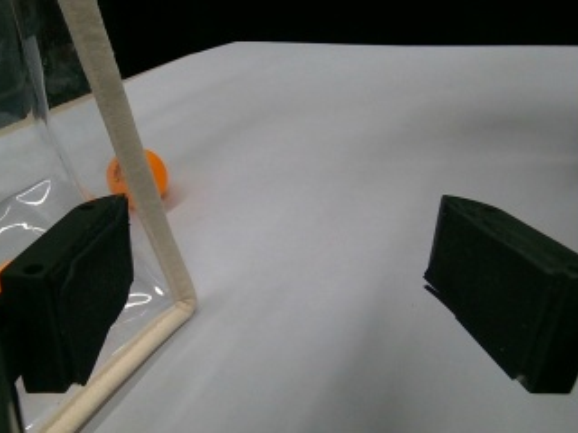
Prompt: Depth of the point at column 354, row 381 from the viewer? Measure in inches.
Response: 6.1

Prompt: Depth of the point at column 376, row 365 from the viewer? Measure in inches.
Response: 6.3

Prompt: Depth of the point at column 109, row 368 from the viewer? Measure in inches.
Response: 5.9

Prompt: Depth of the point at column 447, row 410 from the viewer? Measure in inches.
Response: 5.7

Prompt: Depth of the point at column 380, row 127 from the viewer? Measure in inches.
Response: 13.9

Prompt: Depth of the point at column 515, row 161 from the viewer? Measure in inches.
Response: 11.6

